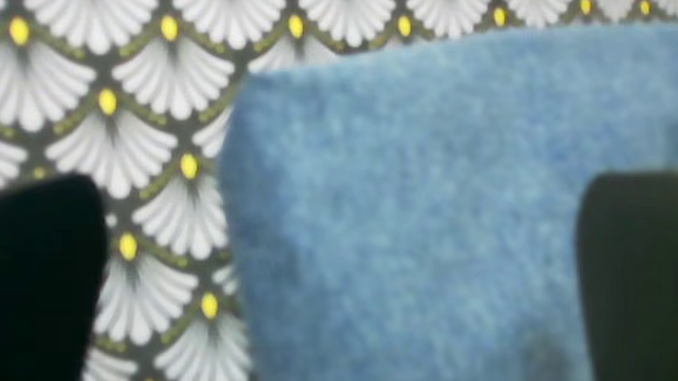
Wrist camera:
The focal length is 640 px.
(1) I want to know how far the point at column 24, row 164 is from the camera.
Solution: around 16.5 cm
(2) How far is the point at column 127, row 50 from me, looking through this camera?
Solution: around 18.0 cm
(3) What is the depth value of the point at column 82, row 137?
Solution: around 17.2 cm
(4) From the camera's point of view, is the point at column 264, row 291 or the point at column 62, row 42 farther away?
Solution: the point at column 62, row 42
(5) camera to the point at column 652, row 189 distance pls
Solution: around 7.8 cm
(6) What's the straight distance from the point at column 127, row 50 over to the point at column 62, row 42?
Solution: around 1.6 cm
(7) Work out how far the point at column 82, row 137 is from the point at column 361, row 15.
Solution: around 9.4 cm
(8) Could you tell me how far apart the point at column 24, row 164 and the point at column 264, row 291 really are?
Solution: around 7.3 cm
